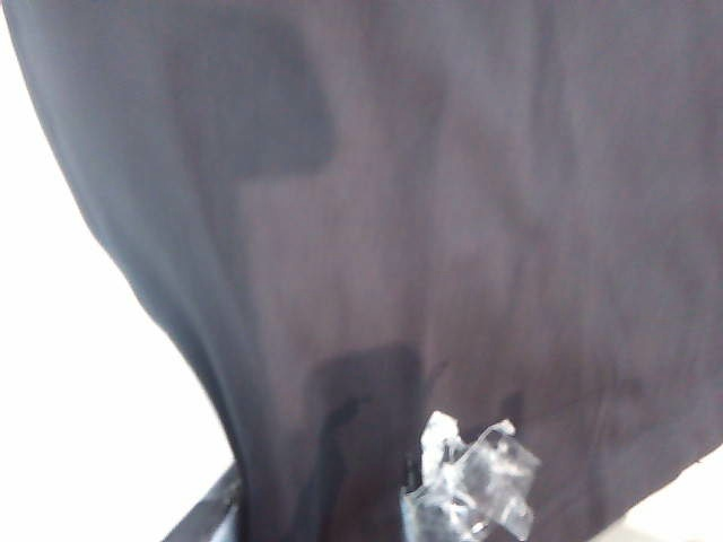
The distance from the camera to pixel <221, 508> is 8.3 centimeters.
